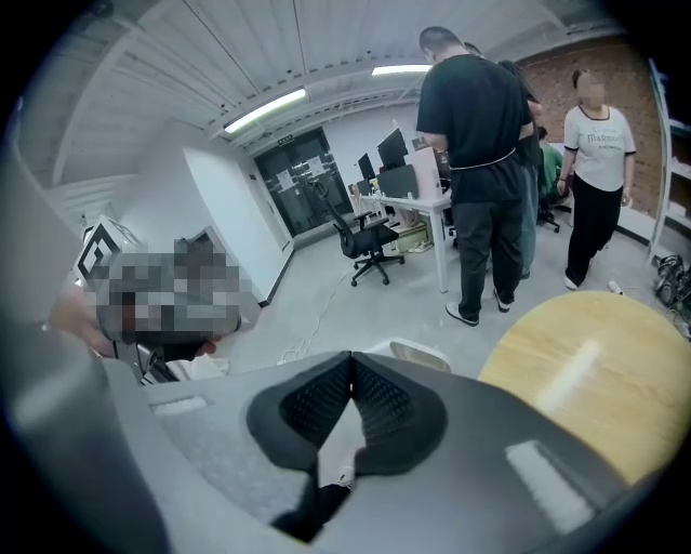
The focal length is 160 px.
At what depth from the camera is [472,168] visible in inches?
18.52

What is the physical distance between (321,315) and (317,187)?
1.195 metres

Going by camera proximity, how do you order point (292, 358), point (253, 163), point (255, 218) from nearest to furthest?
point (292, 358)
point (255, 218)
point (253, 163)

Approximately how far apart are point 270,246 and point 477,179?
10.673 ft

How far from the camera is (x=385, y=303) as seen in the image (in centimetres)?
141.2

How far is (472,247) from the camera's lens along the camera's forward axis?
25.63 inches

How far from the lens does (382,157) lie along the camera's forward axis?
4.182 ft

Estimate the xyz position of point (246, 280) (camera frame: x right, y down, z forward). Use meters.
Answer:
(-1.354, 0.057, 2.044)

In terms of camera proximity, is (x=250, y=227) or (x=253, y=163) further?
(x=253, y=163)

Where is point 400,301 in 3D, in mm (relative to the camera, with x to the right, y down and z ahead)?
(472, 211, 1355)

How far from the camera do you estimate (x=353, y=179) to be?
3686mm

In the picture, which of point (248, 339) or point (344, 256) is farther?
point (344, 256)

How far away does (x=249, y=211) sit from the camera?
2.671 metres

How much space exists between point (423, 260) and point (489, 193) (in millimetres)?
1231

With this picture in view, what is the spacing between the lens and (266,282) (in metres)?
2.441

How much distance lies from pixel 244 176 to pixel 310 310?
3218 millimetres

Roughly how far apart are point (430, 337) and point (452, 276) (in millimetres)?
646

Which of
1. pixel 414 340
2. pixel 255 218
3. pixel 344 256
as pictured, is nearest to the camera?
pixel 414 340

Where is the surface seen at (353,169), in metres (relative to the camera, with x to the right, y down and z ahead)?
(0.174, -2.630, 3.557)

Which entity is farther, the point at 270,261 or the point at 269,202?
the point at 269,202

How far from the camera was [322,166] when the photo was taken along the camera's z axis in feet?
11.486

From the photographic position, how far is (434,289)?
129.9 centimetres

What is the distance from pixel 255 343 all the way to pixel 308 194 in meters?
3.572
